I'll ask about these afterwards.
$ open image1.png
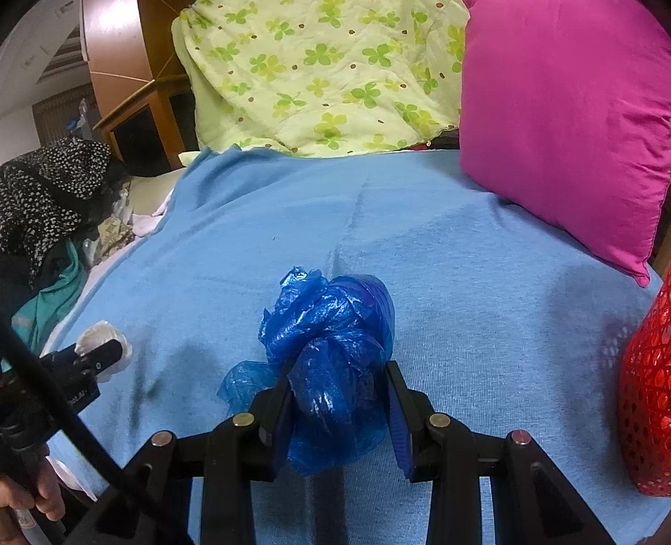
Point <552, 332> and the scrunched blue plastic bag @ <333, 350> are 7.7 in apart.
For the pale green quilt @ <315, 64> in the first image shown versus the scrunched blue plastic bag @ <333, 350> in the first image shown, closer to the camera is the scrunched blue plastic bag.
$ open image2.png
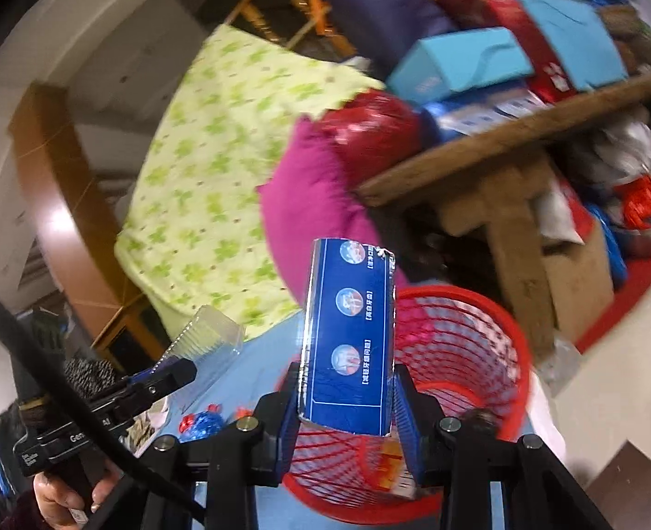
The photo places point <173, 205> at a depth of 48.0 in.
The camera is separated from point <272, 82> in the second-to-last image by 31.2 in.
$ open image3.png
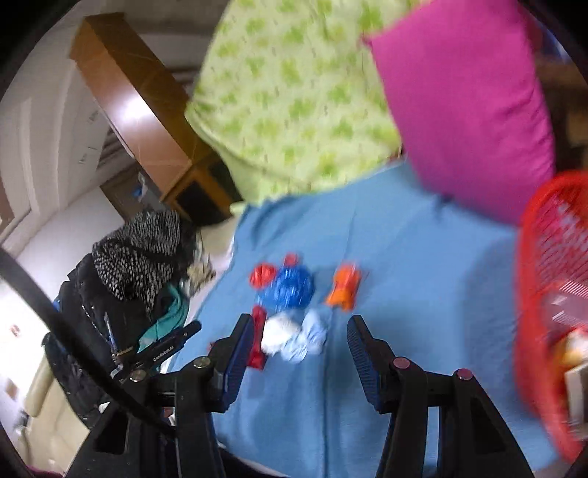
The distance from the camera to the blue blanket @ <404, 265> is 13.0 in.
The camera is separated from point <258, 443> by 9.7 in.
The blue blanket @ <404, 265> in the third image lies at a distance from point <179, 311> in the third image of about 30.3 in.
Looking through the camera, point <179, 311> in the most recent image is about 29.6 in away.
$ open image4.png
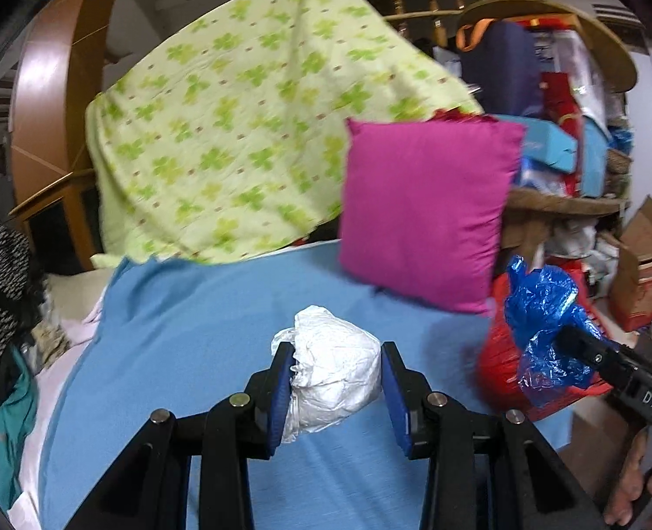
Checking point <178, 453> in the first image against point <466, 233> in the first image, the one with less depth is point <178, 453> in the first image.
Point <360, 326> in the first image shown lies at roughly 5.4 in from the camera.
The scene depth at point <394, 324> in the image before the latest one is 10.7 in.
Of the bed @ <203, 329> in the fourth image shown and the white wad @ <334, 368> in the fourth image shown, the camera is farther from the bed.
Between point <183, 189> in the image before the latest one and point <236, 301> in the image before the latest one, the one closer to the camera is point <236, 301> in the image before the latest one.
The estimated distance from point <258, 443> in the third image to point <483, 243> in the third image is 17.6 in.
